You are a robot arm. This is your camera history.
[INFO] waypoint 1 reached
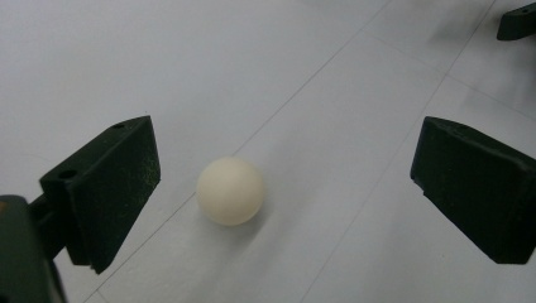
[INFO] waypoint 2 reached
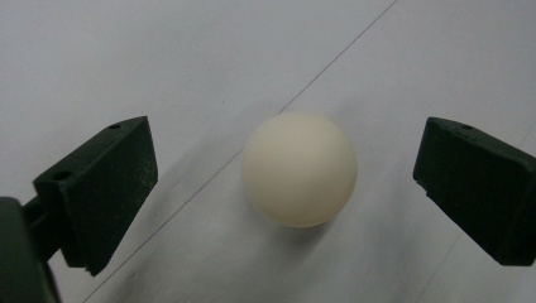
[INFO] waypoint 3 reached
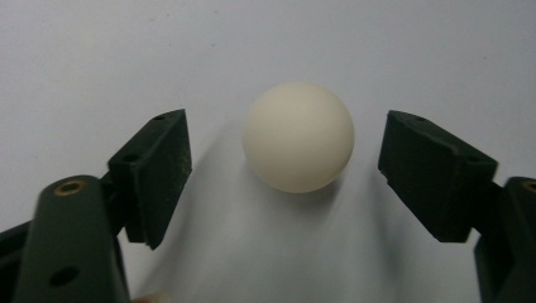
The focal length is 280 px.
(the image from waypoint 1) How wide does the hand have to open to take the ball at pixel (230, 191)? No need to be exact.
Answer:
Roughly 39 mm.
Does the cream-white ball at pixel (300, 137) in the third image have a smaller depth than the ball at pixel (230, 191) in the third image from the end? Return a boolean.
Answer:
True
